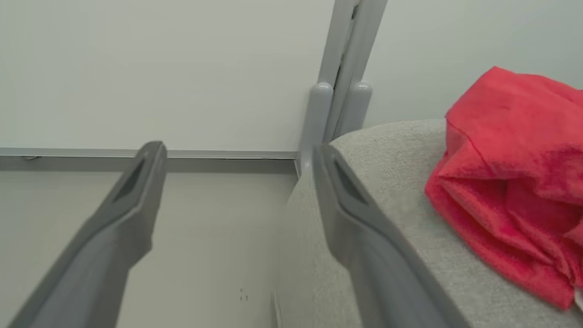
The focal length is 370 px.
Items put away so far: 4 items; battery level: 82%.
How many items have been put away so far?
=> 4 items
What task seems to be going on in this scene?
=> Probably picking up or tidying red cloth
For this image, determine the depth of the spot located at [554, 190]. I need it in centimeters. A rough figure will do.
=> 23 centimeters
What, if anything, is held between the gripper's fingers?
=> Nothing
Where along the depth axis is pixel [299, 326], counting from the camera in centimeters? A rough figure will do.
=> 36 centimeters
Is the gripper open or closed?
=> The gripper is open.
